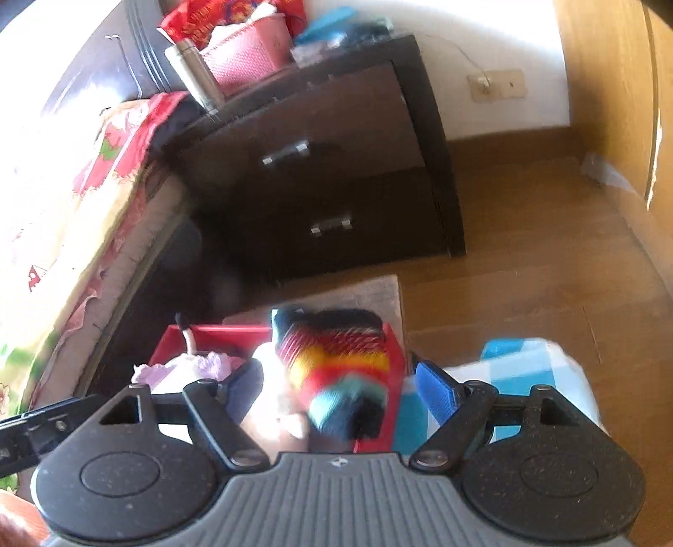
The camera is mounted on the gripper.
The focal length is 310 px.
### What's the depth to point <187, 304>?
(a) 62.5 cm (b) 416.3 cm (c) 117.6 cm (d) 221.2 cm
a

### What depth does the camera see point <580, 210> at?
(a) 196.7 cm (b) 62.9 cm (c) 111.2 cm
b

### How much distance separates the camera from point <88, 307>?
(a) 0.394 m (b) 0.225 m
a

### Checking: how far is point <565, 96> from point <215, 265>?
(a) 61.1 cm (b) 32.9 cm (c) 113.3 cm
c

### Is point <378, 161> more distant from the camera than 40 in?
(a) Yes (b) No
b

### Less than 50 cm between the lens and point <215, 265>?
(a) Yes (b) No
b

